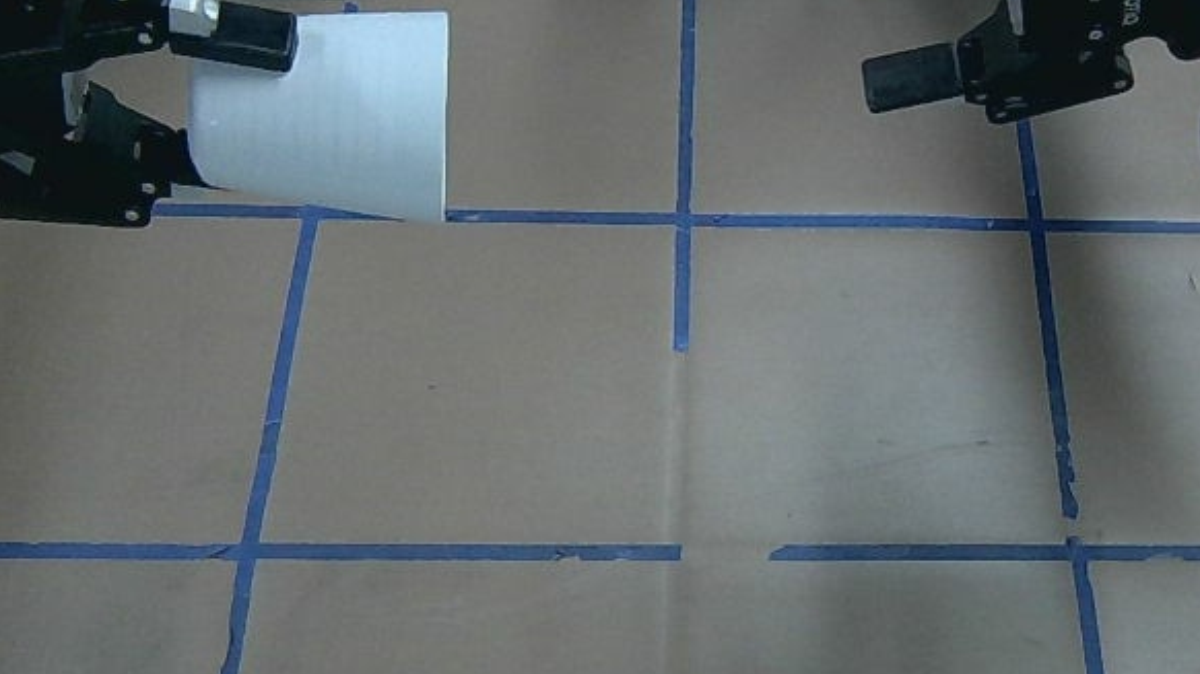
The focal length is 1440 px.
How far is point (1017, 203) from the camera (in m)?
0.99
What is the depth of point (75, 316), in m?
0.91
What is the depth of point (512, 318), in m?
0.93
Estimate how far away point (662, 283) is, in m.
0.94
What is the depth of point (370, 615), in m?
0.83
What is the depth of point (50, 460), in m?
0.86
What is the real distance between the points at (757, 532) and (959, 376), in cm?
16.7
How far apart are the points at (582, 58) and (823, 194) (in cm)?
20.6
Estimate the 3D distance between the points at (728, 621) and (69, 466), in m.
0.41
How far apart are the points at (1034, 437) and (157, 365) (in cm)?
55.2
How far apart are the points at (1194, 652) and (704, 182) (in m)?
0.44
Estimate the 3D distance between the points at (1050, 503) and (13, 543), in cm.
61.1
